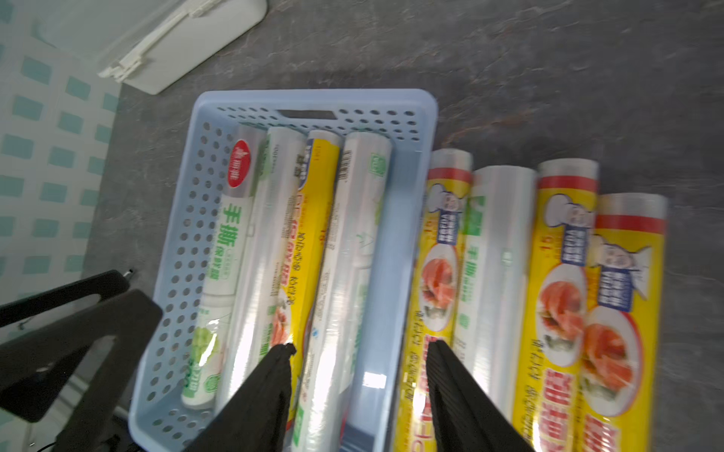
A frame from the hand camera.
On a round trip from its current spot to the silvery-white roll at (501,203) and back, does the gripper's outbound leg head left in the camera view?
no
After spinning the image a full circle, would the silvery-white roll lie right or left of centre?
right
